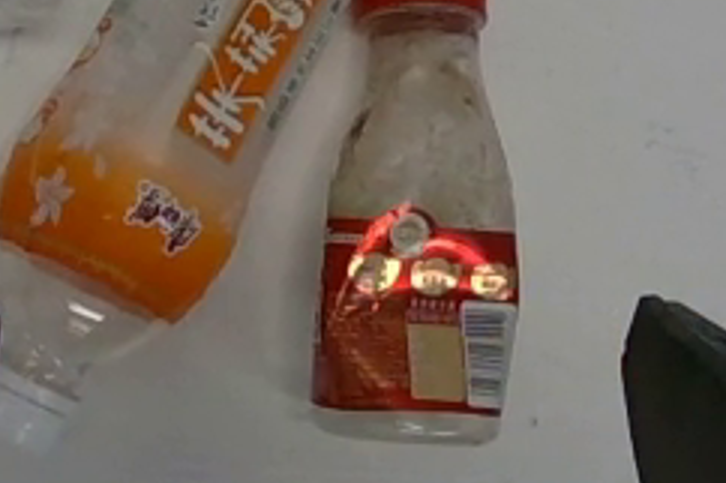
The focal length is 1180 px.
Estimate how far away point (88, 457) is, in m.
0.342
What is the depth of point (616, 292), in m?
0.418
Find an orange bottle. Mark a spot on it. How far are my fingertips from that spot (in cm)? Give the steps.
Where the fingertips would meet: pixel (303, 311), depth ~ 14.9 cm
Orange bottle: pixel (127, 181), depth ~ 28.7 cm
Ahead = object depth - fingertip depth = 28.7 - 14.9 = 13.8 cm
Right of the fingertips ~ -4.8 cm
Down from the fingertips ~ -1.6 cm
Straight-line distance = sqrt(ahead**2 + right**2 + down**2) = sqrt(13.8**2 + (-4.8)**2 + (-1.6)**2) = 14.7 cm
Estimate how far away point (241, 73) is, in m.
0.303
